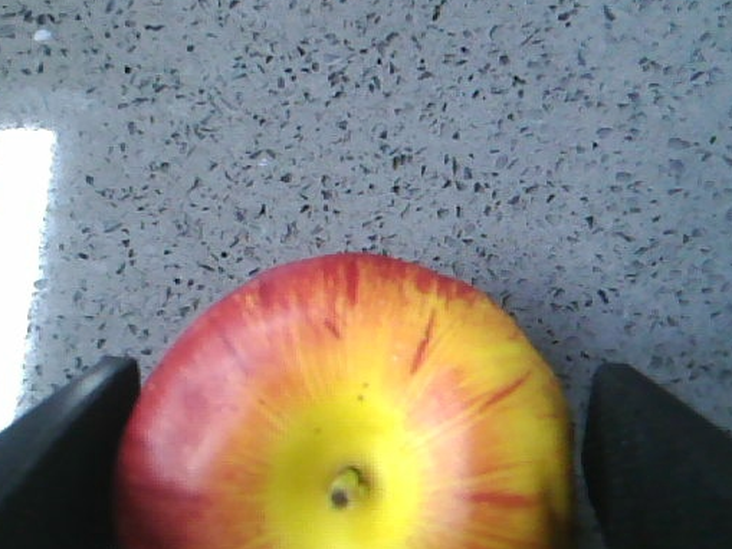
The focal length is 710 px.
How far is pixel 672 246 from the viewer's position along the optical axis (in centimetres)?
16.3

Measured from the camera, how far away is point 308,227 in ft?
0.544

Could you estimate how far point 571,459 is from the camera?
4.19 inches

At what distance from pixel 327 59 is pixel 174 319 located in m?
0.072

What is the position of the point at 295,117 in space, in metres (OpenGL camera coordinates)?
(-0.017, 0.038, -0.169)

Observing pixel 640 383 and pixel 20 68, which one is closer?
pixel 640 383

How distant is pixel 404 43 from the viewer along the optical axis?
17.1 cm

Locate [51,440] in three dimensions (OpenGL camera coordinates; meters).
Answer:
(-0.039, -0.020, -0.089)

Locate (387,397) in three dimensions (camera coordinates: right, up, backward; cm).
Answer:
(0.3, -1.7, -10.1)

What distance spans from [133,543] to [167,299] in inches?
2.82

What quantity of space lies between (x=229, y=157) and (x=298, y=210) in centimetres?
2.1

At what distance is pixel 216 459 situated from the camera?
0.100 metres

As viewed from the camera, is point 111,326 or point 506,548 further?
point 111,326

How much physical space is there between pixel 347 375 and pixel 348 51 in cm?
9.8

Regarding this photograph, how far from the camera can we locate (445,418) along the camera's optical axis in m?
0.100

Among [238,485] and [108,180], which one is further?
[108,180]

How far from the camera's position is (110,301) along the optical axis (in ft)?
0.541

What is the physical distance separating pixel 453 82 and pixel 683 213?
6.2cm

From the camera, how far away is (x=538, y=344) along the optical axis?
0.529 ft

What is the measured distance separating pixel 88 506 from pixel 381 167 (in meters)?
0.097

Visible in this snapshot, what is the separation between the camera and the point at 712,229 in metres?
0.163
